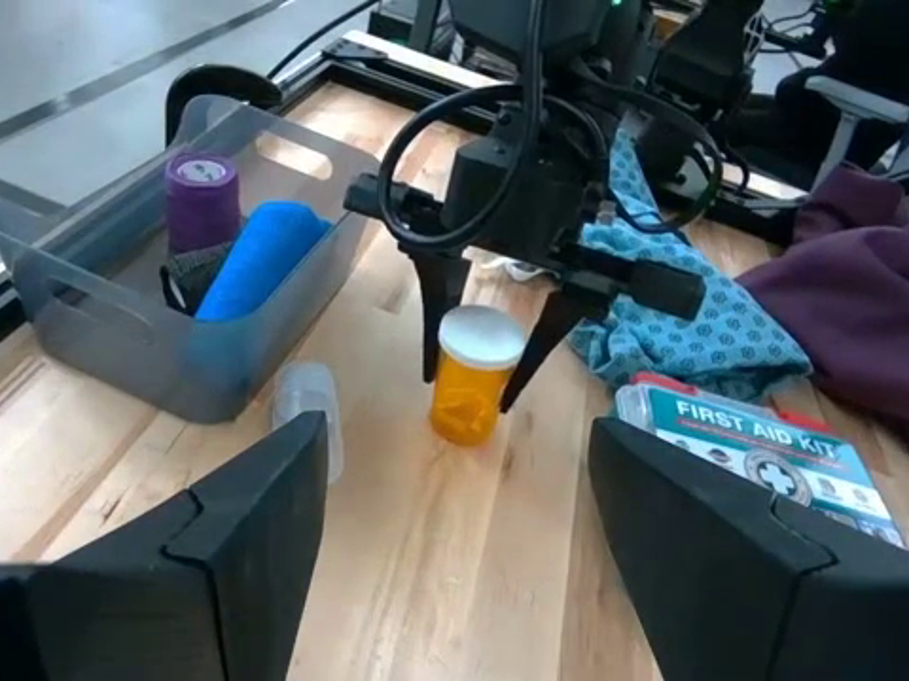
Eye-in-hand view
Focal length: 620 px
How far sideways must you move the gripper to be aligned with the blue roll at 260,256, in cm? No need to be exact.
It's 9 centimetres to the left.
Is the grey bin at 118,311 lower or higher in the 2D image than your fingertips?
The grey bin at 118,311 is higher in the 2D image.
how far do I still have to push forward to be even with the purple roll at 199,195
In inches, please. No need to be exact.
Approx. 11 inches.
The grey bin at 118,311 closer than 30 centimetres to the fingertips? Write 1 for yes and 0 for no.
1
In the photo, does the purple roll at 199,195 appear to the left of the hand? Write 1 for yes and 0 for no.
1
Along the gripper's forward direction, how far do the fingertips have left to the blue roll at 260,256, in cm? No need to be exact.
Approximately 22 centimetres.
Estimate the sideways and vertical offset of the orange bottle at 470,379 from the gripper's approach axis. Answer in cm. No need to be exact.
Go 2 centimetres to the right and 7 centimetres down.
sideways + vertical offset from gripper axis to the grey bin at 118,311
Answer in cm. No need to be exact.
To center the grey bin at 118,311 on the tool axis, the gripper moves 14 centimetres to the left and 2 centimetres down.
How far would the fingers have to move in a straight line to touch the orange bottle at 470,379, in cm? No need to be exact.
Estimated at 21 centimetres.
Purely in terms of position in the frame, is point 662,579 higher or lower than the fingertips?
Point 662,579 is lower in the frame.
